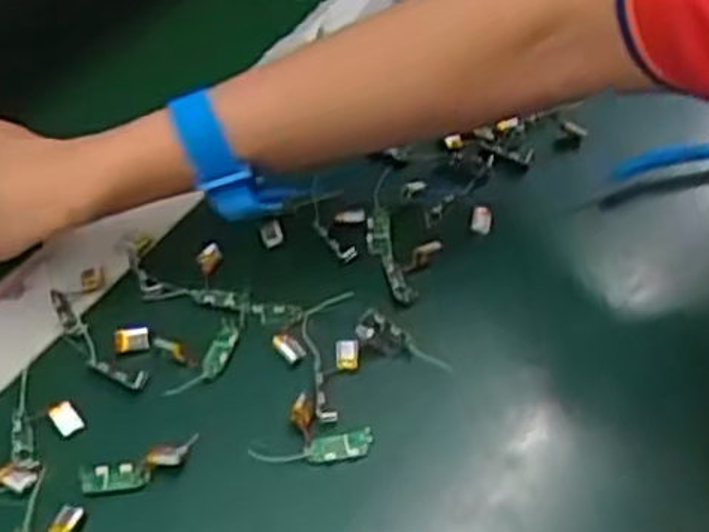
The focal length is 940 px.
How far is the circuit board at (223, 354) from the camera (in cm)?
44.0
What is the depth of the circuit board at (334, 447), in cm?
41.2
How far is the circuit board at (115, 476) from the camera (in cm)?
40.7
